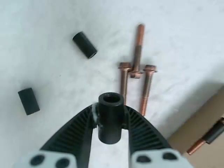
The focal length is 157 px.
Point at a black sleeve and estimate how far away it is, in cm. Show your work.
Position in the image: (111, 122)
Edge pixels: (105, 93), (115, 143)
Size in pixels = sqrt((115 - 105)**2 + (143 - 93)**2) = 51 px
True size ~ 4.0 cm
Depth = focal length * true size / size in pixels = 157 * 4.0 / 51 = 12.3 cm
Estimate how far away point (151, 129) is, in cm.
9.8
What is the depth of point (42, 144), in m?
0.221
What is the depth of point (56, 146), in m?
0.084
